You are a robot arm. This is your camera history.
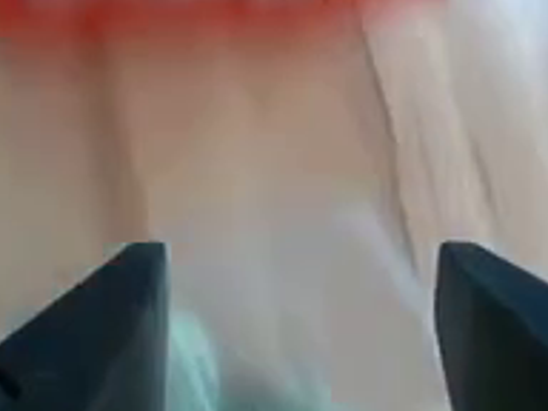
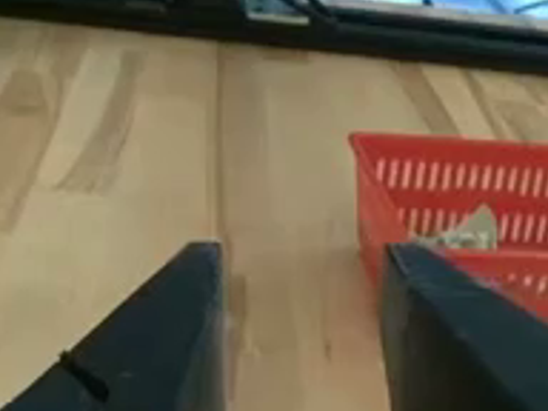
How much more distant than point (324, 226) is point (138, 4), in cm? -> 24.5 cm
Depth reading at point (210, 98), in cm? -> 62.5 cm
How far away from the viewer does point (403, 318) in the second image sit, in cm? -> 9.9 cm
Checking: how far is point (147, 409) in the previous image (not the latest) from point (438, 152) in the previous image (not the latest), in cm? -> 25.8 cm
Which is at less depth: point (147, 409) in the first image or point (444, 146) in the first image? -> point (147, 409) in the first image
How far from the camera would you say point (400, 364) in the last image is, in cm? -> 10.1 cm
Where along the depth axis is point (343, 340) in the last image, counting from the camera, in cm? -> 40.3 cm
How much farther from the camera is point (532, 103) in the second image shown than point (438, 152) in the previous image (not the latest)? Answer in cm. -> 37.4 cm
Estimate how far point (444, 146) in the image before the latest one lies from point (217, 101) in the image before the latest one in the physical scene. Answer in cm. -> 8.6 cm
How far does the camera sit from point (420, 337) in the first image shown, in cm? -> 31.1 cm
